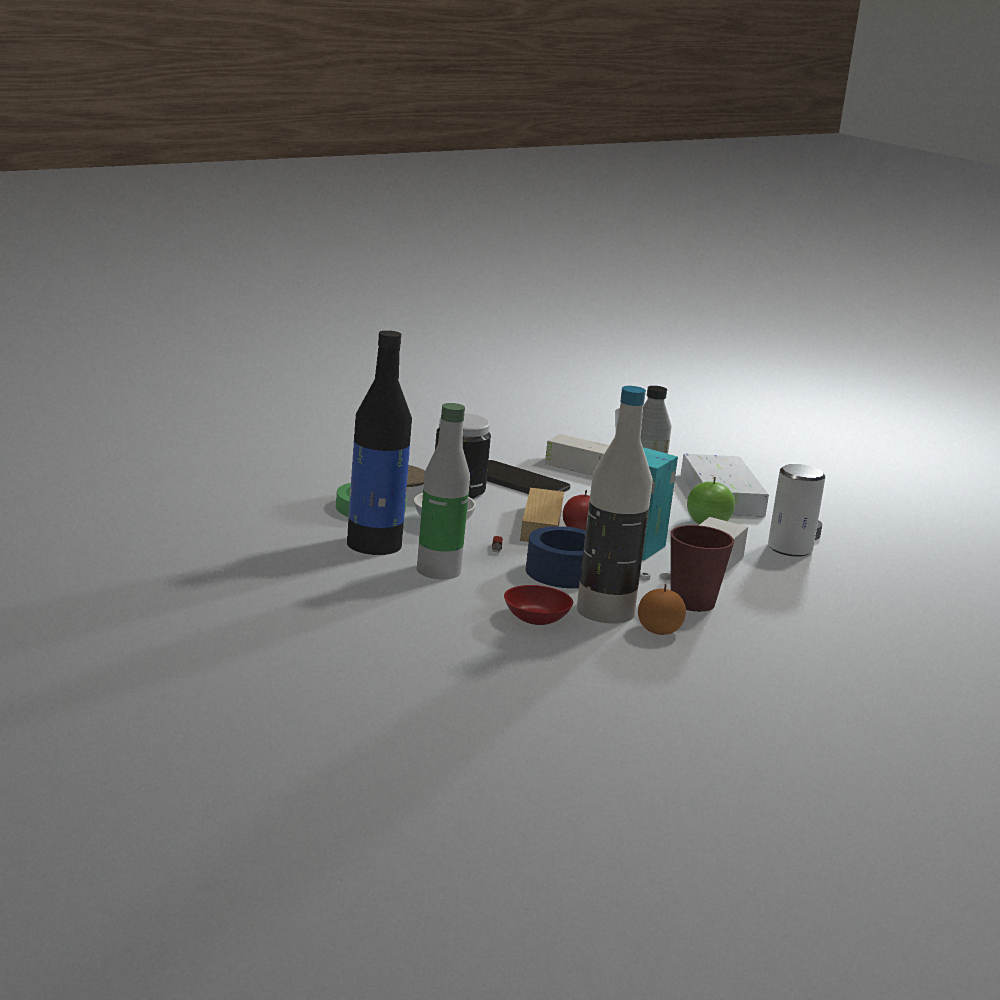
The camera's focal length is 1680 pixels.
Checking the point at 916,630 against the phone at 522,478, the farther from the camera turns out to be the phone at 522,478.
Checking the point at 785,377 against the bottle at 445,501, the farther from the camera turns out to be the point at 785,377.
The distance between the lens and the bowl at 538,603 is 2.17 metres.
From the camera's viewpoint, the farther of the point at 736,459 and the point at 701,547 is the point at 736,459.
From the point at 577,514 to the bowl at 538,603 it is 0.27 metres.
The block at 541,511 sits 2.42 metres from the camera.
